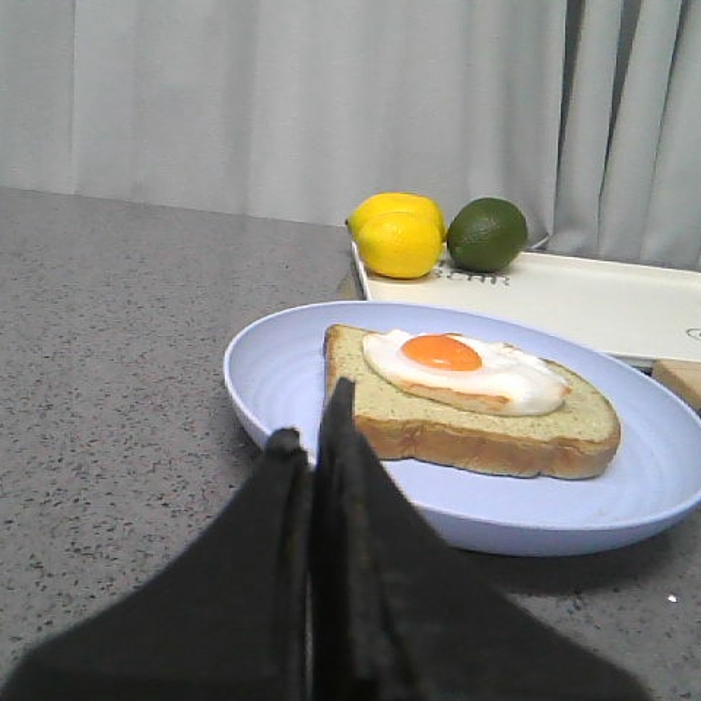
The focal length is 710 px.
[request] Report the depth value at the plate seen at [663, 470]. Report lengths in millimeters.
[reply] 322 millimeters
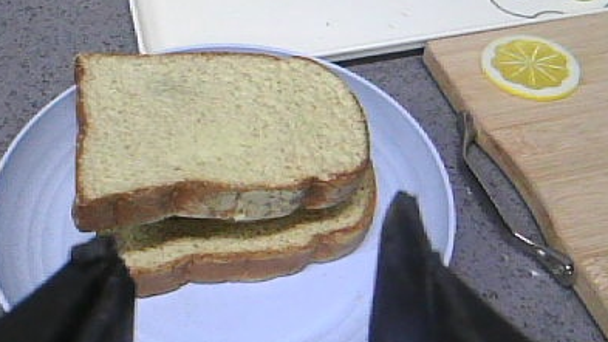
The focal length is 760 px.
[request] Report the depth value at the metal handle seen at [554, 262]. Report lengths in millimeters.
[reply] 362 millimeters
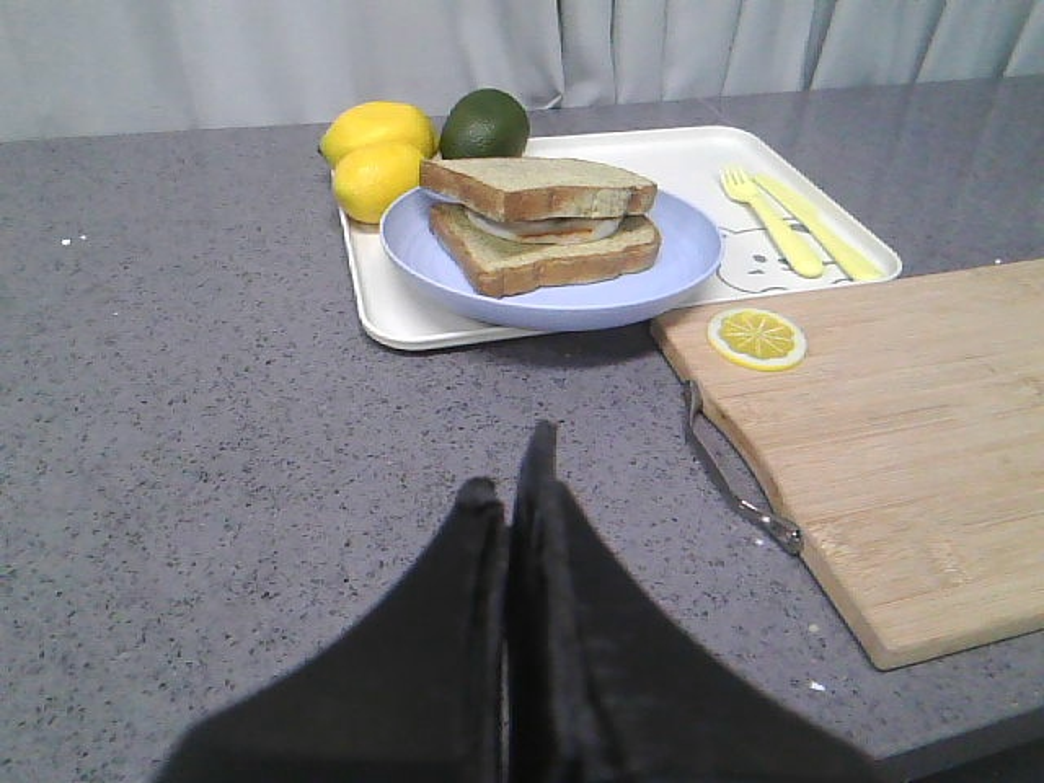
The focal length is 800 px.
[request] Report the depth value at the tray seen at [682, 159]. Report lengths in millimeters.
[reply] 709 millimeters
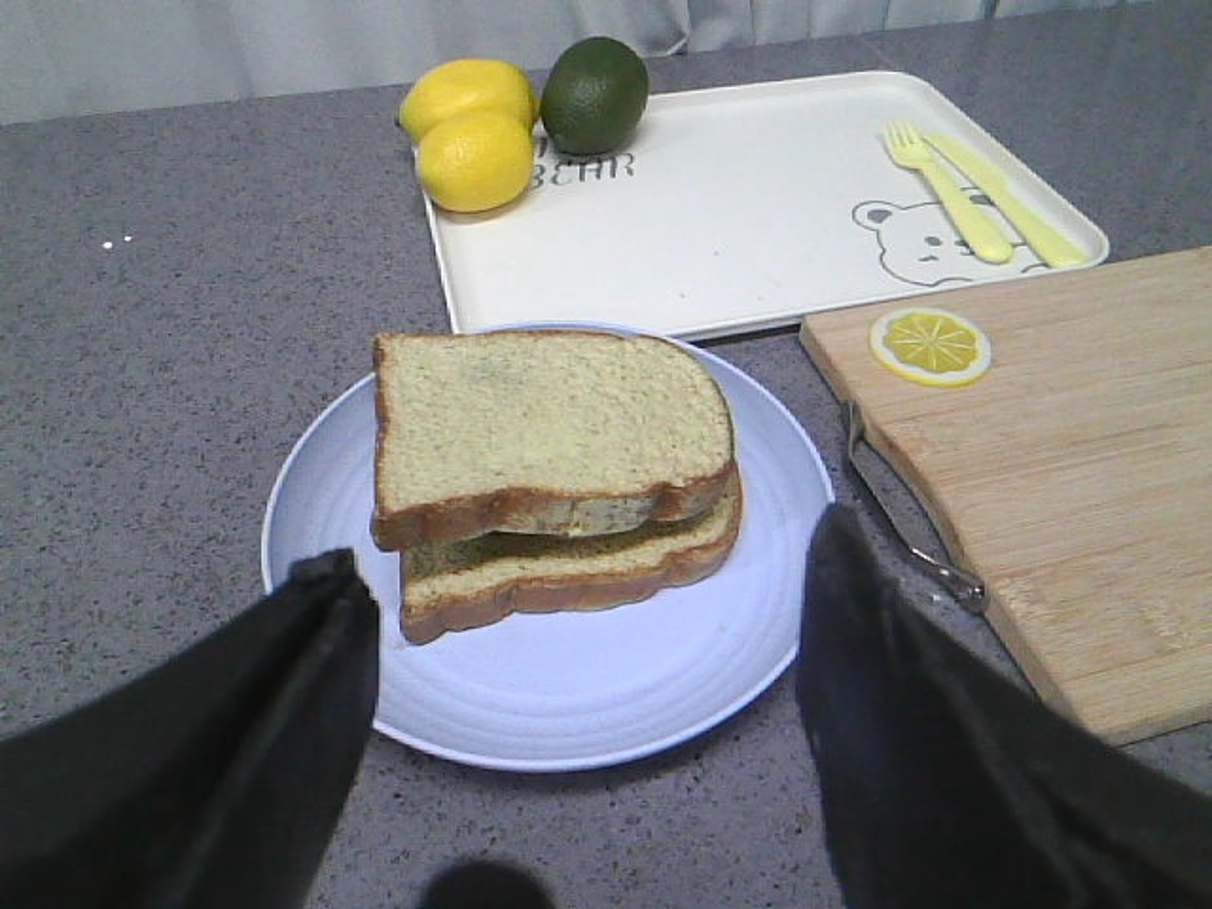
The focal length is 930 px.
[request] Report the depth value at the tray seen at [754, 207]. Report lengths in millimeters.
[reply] 585 millimeters
